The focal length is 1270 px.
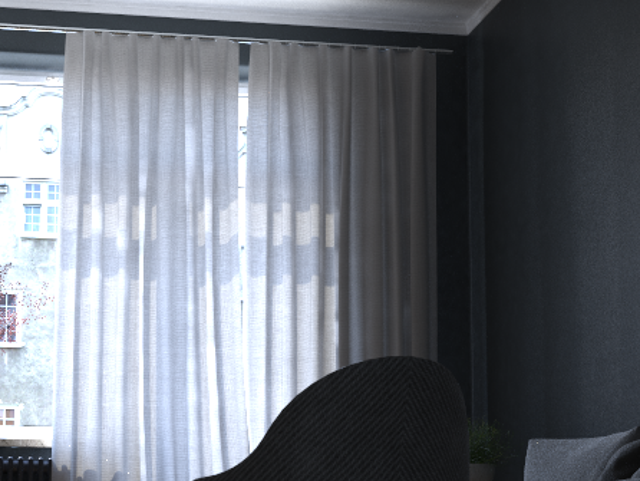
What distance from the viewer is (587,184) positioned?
5278 mm

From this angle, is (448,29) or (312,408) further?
(448,29)

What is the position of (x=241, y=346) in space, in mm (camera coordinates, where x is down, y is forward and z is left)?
(498, 5964, 366)

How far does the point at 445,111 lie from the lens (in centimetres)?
665

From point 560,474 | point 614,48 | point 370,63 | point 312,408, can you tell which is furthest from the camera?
point 370,63

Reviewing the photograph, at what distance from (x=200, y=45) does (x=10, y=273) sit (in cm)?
144

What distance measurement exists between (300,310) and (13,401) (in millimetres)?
1464

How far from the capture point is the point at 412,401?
98.2 inches

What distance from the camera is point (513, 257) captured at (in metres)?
5.99

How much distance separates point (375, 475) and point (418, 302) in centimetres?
374

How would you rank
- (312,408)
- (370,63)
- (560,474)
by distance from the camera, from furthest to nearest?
(370,63)
(560,474)
(312,408)

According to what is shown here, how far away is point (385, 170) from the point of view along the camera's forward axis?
632 cm

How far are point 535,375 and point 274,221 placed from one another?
1.41m

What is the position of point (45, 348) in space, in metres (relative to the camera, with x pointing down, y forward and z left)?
(0.52, 6.13, 1.35)

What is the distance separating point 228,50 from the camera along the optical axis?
246 inches

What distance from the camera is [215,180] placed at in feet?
19.9

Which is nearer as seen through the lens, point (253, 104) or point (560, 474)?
point (560, 474)

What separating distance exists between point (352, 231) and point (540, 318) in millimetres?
1039

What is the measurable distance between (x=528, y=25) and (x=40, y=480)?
301cm

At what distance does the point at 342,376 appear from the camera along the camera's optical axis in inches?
96.9

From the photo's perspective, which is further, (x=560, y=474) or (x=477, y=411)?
(x=477, y=411)

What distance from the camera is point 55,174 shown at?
20.7ft

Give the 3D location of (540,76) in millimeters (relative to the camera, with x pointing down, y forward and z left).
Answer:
(-706, 5814, -952)
